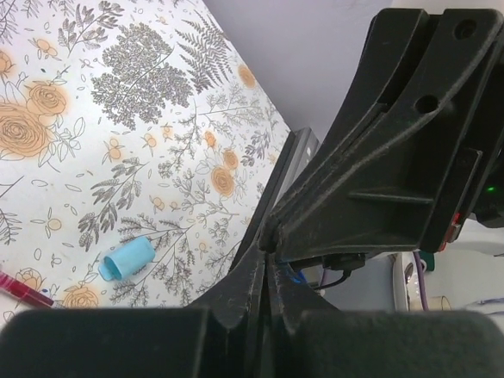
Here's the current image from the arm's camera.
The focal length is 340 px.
Operator: Lateral offset, tool tip to the thin magenta pen at <14, 288> in centimeters?
Robot: 16.6 centimeters to the left, roughly.
Operator: The light blue cap at <119, 264>: how far in front of the fingers, along the direction the hand points in centimeters?
Robot: 5.5 centimeters along the approach axis.
Operator: Along the gripper's pointing direction, would the thin magenta pen at <14, 288> lie beyond a 3 centimeters advance? (yes/no)
Robot: no
